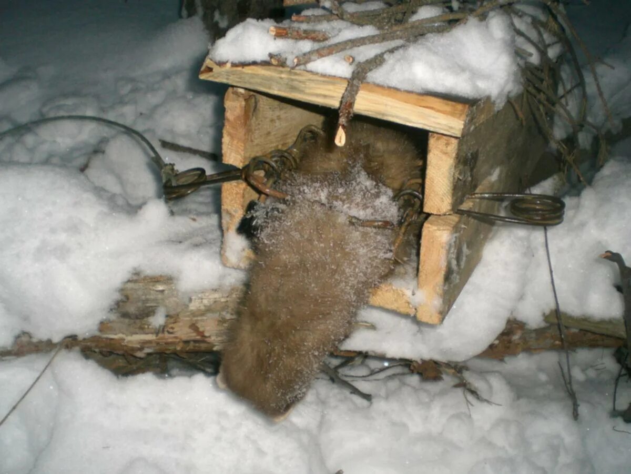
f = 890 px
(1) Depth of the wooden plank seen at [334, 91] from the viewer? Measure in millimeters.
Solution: roughly 719 millimeters
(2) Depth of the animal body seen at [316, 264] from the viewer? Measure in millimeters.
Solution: roughly 754 millimeters
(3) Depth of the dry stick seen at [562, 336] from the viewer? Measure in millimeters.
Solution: roughly 905 millimeters
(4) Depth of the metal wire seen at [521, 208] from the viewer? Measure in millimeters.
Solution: roughly 792 millimeters
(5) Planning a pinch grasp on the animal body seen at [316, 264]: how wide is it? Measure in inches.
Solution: roughly 4.2 inches
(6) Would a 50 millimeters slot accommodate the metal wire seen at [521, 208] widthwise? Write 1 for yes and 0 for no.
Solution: 1
